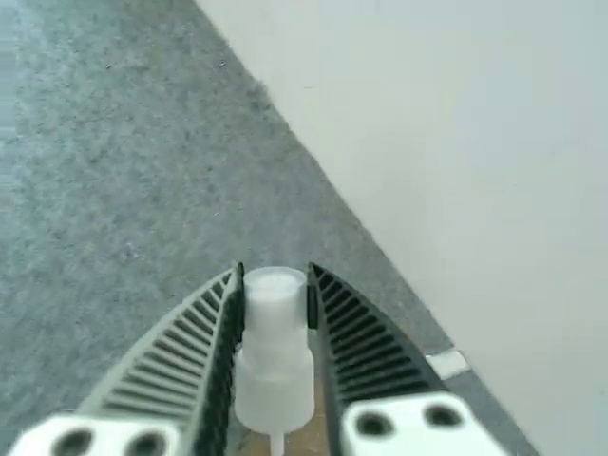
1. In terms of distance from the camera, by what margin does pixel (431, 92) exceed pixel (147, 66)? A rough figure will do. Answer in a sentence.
The distance from the camera to pixel (431, 92) minus the distance to pixel (147, 66) comes out to 63 mm.
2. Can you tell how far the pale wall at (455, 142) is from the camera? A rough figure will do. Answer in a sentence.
Along the camera's viewing axis, the pale wall at (455, 142) is 459 mm out.
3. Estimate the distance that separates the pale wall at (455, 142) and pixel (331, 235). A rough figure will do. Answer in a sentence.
Going straight from the pale wall at (455, 142) to pixel (331, 235) covers 169 mm.
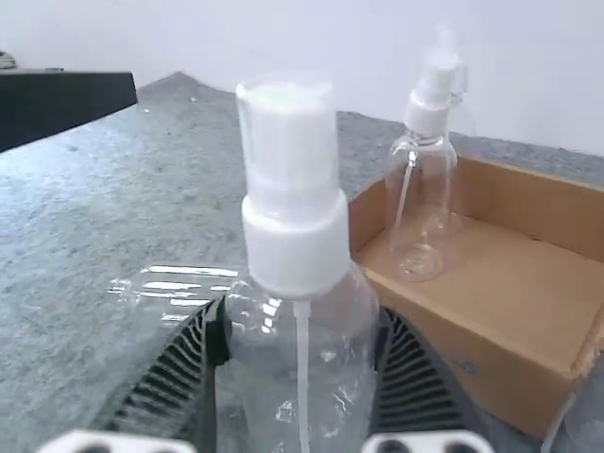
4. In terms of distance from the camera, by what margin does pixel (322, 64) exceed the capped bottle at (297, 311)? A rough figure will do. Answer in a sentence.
The distance from the camera to pixel (322, 64) minus the distance to the capped bottle at (297, 311) comes out to 433 mm.
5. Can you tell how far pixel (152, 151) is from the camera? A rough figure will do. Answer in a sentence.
Along the camera's viewing axis, pixel (152, 151) is 516 mm out.
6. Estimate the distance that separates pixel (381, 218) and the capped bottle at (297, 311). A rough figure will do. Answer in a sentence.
Going straight from pixel (381, 218) to the capped bottle at (297, 311) covers 234 mm.
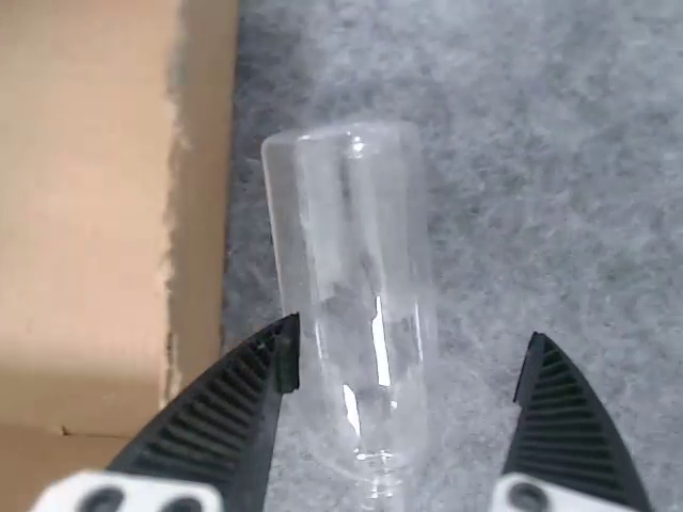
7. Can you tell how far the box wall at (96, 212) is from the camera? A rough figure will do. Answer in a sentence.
Along the camera's viewing axis, the box wall at (96, 212) is 163 mm out.
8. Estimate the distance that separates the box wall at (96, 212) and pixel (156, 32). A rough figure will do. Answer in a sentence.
Going straight from the box wall at (96, 212) to pixel (156, 32) covers 63 mm.
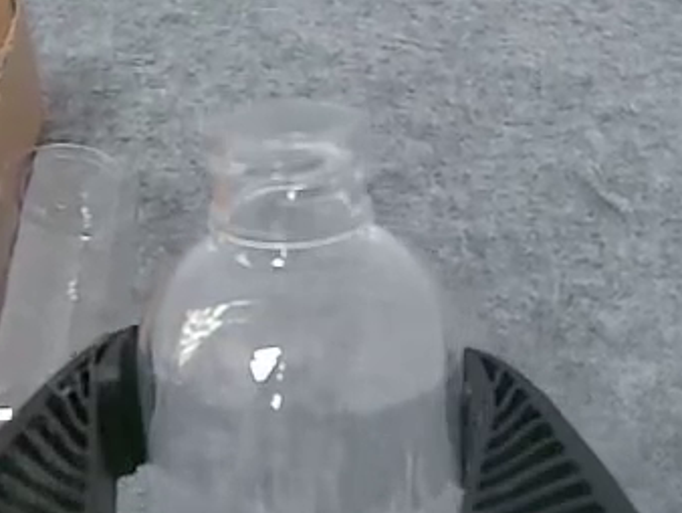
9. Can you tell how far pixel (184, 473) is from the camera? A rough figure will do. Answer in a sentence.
Along the camera's viewing axis, pixel (184, 473) is 133 mm out.
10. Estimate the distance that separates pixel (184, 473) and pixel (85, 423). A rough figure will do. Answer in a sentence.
Going straight from pixel (184, 473) to pixel (85, 423) covers 26 mm.
